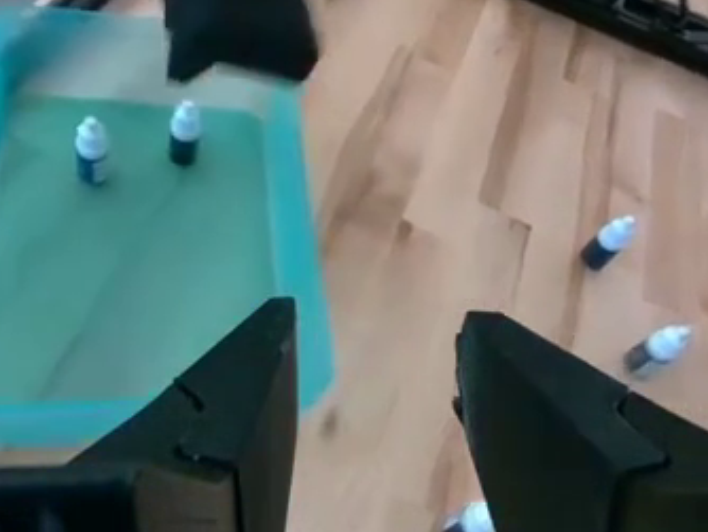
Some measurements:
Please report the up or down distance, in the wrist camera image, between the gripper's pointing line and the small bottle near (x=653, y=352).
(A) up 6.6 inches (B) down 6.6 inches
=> B
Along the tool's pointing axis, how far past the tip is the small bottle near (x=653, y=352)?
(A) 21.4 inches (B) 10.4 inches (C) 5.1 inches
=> B
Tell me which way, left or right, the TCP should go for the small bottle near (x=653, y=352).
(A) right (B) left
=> A
